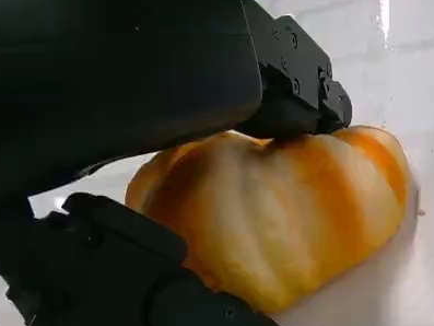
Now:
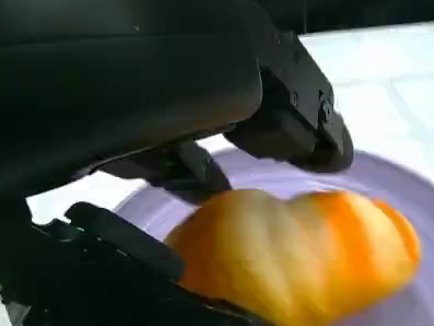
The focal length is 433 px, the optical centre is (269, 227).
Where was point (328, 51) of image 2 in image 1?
out of view
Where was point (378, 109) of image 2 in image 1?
out of view
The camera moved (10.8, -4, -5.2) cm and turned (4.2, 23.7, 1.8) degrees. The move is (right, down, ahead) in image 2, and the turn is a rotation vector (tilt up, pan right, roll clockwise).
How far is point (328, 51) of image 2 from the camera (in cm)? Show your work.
In image 1: out of view, so can't triangulate
Depth by eye ≈ 42.3 cm
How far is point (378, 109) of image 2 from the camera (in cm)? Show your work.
In image 1: out of view, so can't triangulate
Depth by eye ≈ 34.1 cm
